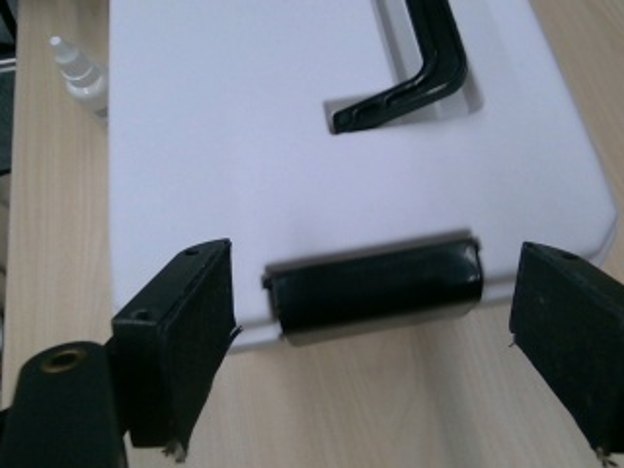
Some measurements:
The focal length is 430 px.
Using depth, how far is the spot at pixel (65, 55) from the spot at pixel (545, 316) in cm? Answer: 29.3
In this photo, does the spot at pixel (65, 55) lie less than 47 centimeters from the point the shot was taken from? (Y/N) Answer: Y.
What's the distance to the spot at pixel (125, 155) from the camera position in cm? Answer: 15.8
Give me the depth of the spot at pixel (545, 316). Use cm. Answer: 8.5
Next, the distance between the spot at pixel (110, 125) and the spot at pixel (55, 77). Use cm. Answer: 25.3
